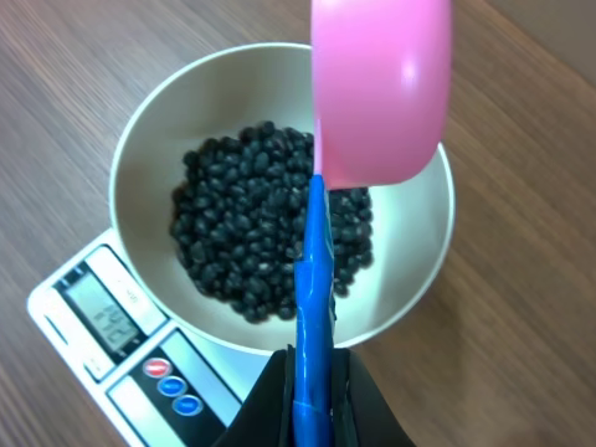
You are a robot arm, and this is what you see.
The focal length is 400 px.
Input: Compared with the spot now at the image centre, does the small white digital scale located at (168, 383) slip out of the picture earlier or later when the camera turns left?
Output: later
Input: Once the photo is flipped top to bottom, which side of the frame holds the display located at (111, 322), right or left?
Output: left
